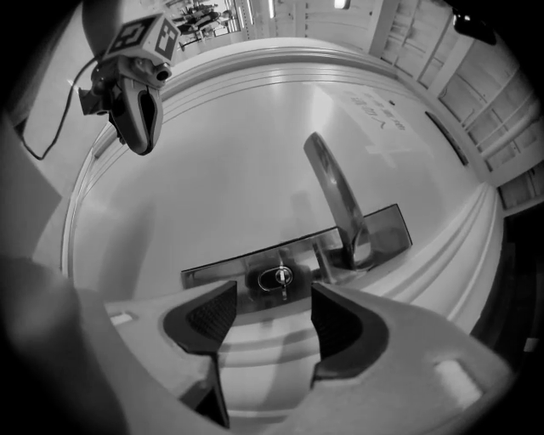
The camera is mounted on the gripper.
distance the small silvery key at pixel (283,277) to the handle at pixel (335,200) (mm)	93
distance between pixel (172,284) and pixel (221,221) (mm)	118
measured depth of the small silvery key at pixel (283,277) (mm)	130
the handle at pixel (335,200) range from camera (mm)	97
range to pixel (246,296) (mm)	127
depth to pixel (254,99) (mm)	245
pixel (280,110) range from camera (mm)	223
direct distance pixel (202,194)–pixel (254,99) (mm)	268
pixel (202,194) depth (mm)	178
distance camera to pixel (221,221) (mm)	163
